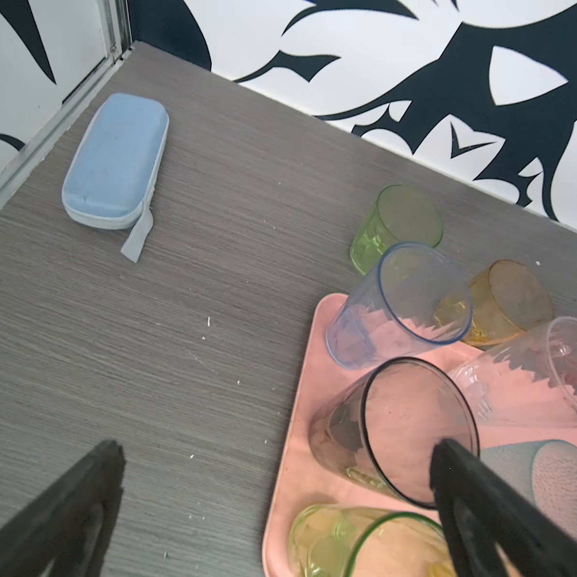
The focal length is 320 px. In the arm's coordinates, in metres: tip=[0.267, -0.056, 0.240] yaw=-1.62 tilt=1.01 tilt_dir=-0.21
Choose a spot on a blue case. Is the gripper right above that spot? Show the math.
Blue case: pixel (114, 162)
Spot straight below the gripper: (207, 470)
Gap right in the image ≈ -0.131 m
Gap up in the image ≈ 0.275 m
Image right, in the arm's axes = (cos(yaw), sin(yaw)) = (cos(-1.62), sin(-1.62)) = (-0.049, -0.999)
Image up, in the arm's axes = (-sin(yaw), cos(yaw)) = (0.999, -0.049)
Move = gap right × image right + gap up × image up = -0.131 × (-0.049, -0.999) + 0.275 × (0.999, -0.049) = (0.281, 0.117) m
New position = tip + move = (0.267, -0.056) + (0.281, 0.117) = (0.548, 0.061) m
Length of the move = √(0.281² + 0.117²) = 0.304 m
Lined up (within 0.02 m)? 0.304 ≥ 0.02, so no
